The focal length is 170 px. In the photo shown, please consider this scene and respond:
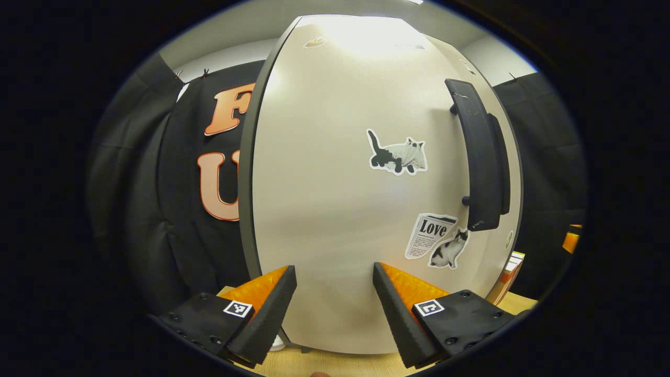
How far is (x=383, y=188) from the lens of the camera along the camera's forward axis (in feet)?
0.54

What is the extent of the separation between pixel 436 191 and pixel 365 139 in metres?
0.10

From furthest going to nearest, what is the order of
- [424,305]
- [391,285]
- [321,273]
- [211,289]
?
[211,289] → [321,273] → [391,285] → [424,305]

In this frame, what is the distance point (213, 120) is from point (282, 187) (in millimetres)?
710

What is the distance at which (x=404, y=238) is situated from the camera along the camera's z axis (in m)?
0.16

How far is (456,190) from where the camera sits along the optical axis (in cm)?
16.2

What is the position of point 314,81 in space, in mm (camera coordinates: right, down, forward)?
(-25, -160, 170)

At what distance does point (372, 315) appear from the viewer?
15.7 centimetres

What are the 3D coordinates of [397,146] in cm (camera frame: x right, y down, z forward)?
(6.8, -5.5, 16.5)

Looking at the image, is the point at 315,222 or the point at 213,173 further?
the point at 213,173

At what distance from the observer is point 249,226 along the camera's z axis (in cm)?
16.3

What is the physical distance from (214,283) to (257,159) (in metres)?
0.89

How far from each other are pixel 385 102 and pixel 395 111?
0.68 inches

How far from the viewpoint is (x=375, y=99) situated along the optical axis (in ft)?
0.55

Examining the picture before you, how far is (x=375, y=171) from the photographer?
6.47 inches

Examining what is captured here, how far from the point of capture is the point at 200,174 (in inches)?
21.08

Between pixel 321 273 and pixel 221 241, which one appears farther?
pixel 221 241

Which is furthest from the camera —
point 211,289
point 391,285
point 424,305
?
point 211,289

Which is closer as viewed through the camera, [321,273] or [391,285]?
[391,285]

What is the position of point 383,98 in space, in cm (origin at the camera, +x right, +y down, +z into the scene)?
(6.0, -12.8, 16.8)

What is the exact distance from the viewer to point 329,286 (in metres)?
0.16

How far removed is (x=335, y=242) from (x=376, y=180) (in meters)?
0.08

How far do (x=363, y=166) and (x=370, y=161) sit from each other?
1.1cm
